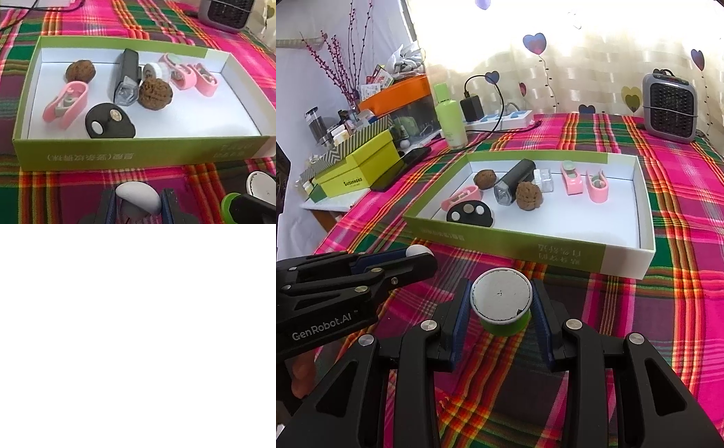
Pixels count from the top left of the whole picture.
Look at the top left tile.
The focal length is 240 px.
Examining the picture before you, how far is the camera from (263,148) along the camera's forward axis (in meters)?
0.199

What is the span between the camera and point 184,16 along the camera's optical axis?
0.484 meters

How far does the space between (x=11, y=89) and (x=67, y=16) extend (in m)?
0.202

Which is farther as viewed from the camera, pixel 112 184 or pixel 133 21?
pixel 133 21

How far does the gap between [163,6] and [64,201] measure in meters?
0.488

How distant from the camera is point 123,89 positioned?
21.1 centimetres

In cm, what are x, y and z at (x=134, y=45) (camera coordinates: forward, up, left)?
(26.4, 7.7, 0.4)

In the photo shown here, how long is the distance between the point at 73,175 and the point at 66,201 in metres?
0.022

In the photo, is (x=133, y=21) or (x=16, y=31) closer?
(x=16, y=31)

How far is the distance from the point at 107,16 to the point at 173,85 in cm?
21.1

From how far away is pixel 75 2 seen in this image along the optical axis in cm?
43.1

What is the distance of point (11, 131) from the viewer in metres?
0.178

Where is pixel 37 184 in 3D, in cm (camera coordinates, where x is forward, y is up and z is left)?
(15.0, -5.0, 7.1)

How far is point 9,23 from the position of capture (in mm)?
326

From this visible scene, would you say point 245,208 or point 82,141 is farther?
point 82,141

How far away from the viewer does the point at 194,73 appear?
259mm

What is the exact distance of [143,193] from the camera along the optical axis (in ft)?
0.363
